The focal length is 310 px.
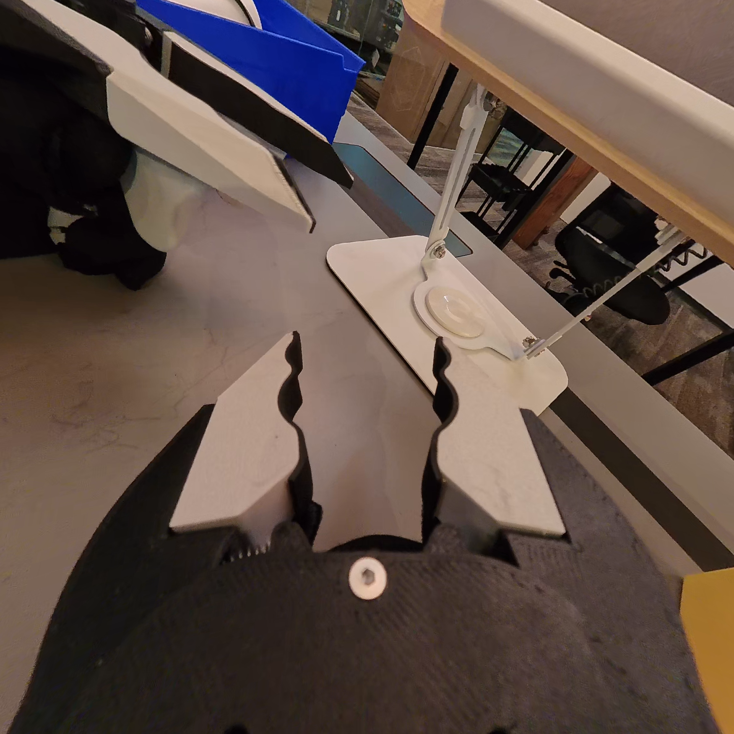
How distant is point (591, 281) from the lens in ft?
4.021

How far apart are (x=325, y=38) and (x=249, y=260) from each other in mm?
303

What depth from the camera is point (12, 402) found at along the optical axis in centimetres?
13.6

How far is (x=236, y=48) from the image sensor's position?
0.246 m

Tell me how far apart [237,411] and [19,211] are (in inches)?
7.00

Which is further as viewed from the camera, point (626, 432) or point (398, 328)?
point (626, 432)

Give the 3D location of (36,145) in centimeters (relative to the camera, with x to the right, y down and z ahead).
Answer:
(-11.4, -7.7, 10.6)

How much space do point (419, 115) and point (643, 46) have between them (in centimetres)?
335.3

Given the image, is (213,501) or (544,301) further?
(544,301)

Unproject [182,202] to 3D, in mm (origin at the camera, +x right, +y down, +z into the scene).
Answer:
(-68, -61, 114)

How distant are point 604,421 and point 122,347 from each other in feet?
1.237

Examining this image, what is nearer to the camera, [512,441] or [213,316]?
[512,441]

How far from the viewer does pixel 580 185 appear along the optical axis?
205.9 cm

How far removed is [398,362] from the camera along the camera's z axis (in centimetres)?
23.5

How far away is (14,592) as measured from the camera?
0.346 ft

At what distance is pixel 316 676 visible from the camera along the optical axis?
0.040 metres

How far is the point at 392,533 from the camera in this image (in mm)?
162
